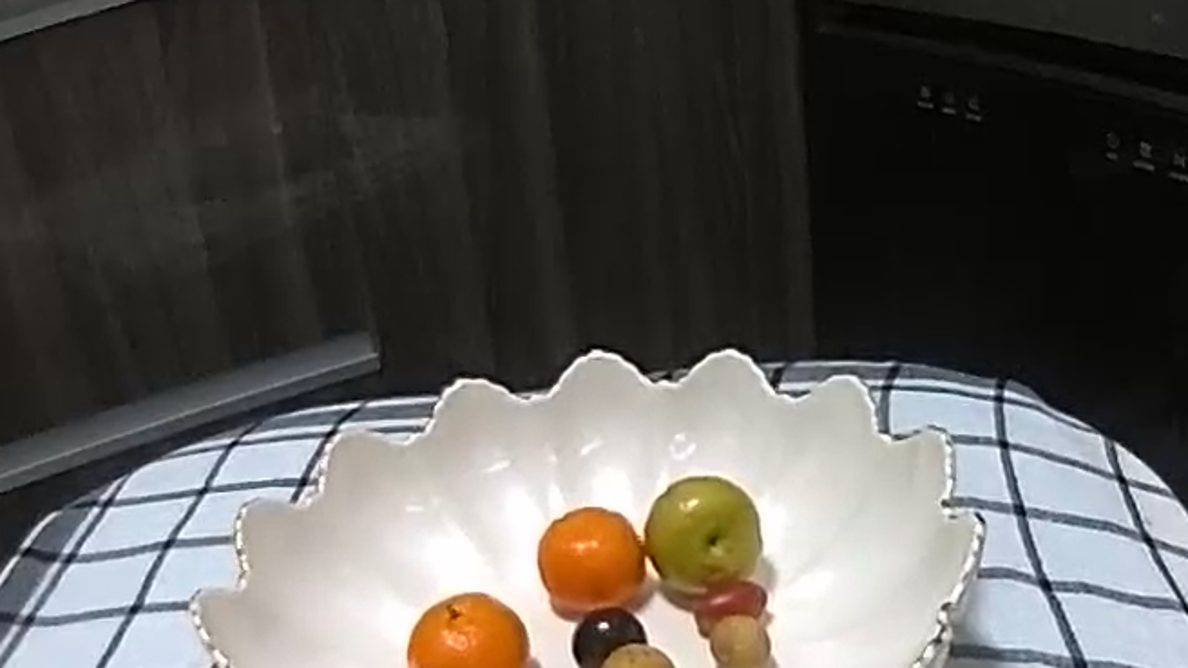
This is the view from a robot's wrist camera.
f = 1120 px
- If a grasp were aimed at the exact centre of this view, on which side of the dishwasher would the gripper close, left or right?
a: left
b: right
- a
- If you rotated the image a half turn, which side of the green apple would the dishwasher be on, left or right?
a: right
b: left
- b
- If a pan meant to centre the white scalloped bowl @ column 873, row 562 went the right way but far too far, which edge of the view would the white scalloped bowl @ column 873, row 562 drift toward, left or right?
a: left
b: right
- a
